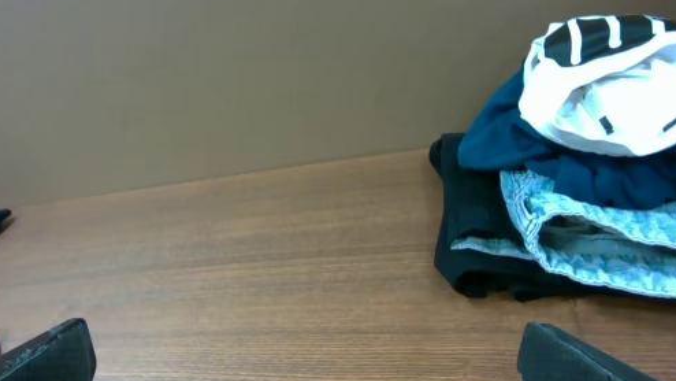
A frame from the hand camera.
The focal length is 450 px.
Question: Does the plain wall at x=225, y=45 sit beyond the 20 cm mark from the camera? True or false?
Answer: True.

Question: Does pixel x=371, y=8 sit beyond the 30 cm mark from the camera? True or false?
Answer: True.

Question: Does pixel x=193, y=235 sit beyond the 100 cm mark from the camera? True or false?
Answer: False.

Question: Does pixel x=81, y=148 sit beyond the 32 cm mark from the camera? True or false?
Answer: True.

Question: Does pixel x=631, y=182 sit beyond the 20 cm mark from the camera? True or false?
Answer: True.

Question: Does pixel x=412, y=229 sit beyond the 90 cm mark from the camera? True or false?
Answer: False.

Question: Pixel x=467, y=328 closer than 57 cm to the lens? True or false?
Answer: True.

